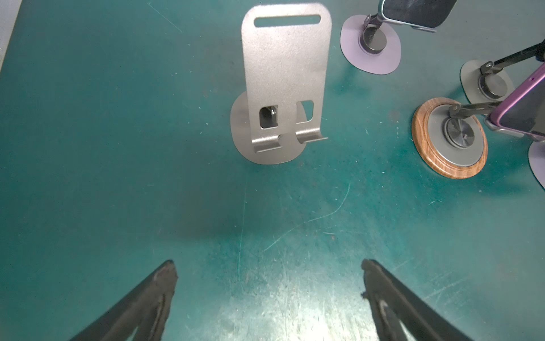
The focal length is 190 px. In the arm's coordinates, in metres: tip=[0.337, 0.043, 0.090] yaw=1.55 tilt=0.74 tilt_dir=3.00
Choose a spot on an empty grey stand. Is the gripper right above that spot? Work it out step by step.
Empty grey stand: at (284, 83)
Where the gripper would land: (256, 251)
Error right in the picture ≈ 0.013 m
Error up in the picture ≈ 0.110 m
Picture right, in the arm's axes = (cos(yaw), sin(yaw)) = (cos(1.55), sin(1.55)) = (0.021, 1.000)
Picture up, in the arm's axes = (-sin(yaw), cos(yaw)) = (-1.000, 0.021)
Move = error right * picture right + error up * picture up = 0.013 * (0.021, 1.000) + 0.110 * (-1.000, 0.021) = (-0.110, 0.015) m
Target = tip + move = (0.337, 0.043) + (-0.110, 0.015) = (0.227, 0.058) m
Length of the move = sqrt((-0.110)^2 + 0.015^2) = 0.111 m
Lined up (within 0.02 m)? 0.111 >= 0.02, so no
